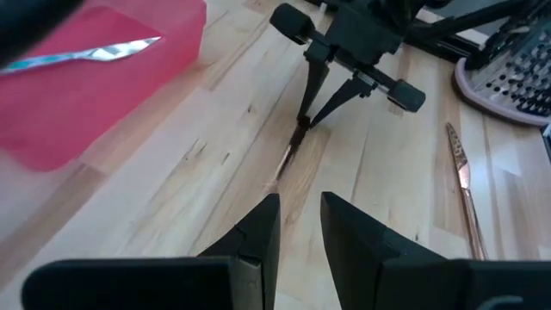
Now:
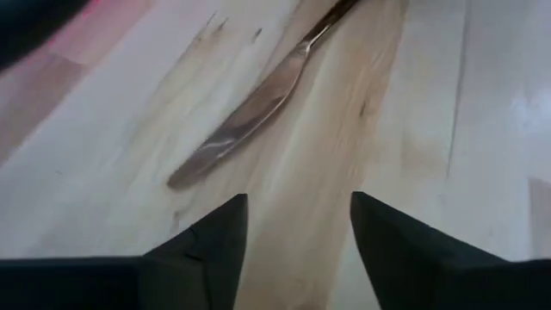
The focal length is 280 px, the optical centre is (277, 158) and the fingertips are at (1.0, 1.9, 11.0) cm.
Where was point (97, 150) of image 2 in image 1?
[111, 240]
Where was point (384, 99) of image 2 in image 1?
[302, 212]
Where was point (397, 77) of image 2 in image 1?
[312, 196]
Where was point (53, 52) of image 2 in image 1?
[83, 161]
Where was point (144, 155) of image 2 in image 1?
[143, 245]
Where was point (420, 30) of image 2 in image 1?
[332, 162]
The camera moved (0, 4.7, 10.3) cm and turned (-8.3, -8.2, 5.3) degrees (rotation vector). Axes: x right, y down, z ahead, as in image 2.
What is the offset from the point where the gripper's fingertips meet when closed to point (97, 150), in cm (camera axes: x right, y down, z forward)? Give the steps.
Same point in image 1: (111, 240)
Lens distortion: small
Without the rotation = (111, 240) rotated by (8.3, 8.2, -5.3) degrees = (171, 205)
Parallax in x = 171 - 97 = 74 px
Pixels from centre = 171 - 277 = -106 px
Depth = (focal length * move right - pixels from centre * move ahead) / parallax = (280 * 0 - (-106) * 10.3) / 74 = (0 - (-1091.8)) / 74 = 1091.8 / 74 = 14.8 cm
Right of the camera = (x - centre x) * depth / focal length = (97 - 277) * 14.8 / 280 = -9.5 cm
Down from the camera = (y - centre y) * depth / focal length = (150 - 158) * 14.8 / 280 = -0.4 cm
From the fingertips = (right, down, depth) - fingertips = (-9.5, -0.4, 14.8) - (1.0, 1.9, 11.0) = (-10.5, -2.3, 3.8) cm
Between the fingers? no
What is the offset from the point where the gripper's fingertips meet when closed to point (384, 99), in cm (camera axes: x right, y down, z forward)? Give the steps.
Same point in image 1: (302, 212)
Lens distortion: small
Without the rotation = (302, 212) rotated by (8.3, 8.2, -5.3) degrees = (346, 167)
Parallax in y = 167 - 99 = 68 px
Pixels from centre = 167 - 158 = 9 px
Depth = (focal length * move down - pixels from centre * move ahead) / parallax = (280 * 4.7 - 9 * 10.3) / 68 = (1316 - 92.7) / 68 = 1223.3 / 68 = 18.0 cm
Right of the camera = (x - centre x) * depth / focal length = (384 - 277) * 18.0 / 280 = 6.9 cm
Down from the camera = (y - centre y) * depth / focal length = (99 - 158) * 18.0 / 280 = -3.8 cm
From the fingertips = (right, down, depth) - fingertips = (6.9, -3.8, 18.0) - (1.0, 1.9, 11.0) = (5.9, -5.7, 7.0) cm
Between the fingers? no
